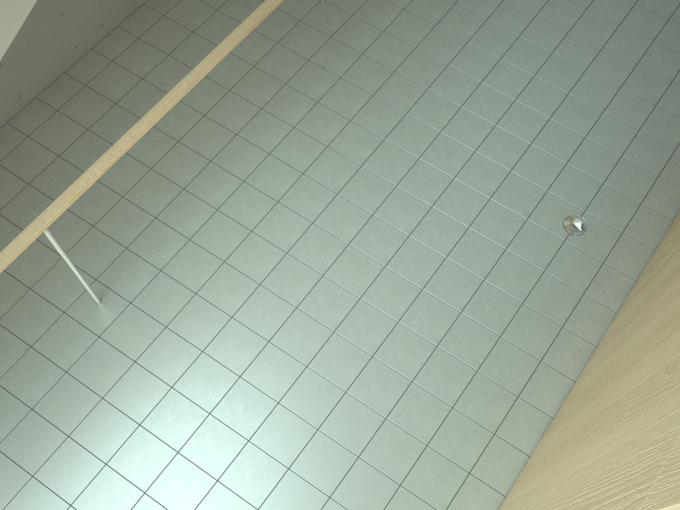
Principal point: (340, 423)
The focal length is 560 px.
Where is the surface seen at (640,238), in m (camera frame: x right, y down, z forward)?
(2.25, -1.39, 4.23)

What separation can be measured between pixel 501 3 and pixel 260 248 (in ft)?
10.6

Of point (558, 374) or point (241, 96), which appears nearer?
point (558, 374)

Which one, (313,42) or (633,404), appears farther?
(313,42)

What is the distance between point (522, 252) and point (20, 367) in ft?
11.9

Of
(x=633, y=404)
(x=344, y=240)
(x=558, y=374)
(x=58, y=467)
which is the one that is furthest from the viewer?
(x=344, y=240)

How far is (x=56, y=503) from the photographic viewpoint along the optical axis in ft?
11.5

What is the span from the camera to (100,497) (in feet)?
11.6

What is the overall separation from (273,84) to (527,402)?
10.8ft

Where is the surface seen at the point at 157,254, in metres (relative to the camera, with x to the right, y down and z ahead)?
(-1.33, -1.23, 4.09)

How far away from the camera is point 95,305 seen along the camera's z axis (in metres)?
3.95

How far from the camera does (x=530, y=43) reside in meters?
4.82

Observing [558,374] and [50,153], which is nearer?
[558,374]

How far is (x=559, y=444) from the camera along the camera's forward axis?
3.05 metres

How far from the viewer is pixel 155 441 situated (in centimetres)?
365

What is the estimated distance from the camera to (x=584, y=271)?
4129 mm

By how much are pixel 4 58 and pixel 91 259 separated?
1.65 metres

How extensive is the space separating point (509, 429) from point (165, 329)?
244 centimetres

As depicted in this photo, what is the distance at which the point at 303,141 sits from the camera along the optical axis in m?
4.44

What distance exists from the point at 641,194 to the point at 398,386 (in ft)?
8.25

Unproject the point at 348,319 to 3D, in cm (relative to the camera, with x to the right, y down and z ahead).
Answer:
(6, -74, 396)

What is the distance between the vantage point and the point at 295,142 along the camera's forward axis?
4432mm

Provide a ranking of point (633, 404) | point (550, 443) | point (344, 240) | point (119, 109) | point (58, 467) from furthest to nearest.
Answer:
point (119, 109), point (344, 240), point (58, 467), point (550, 443), point (633, 404)
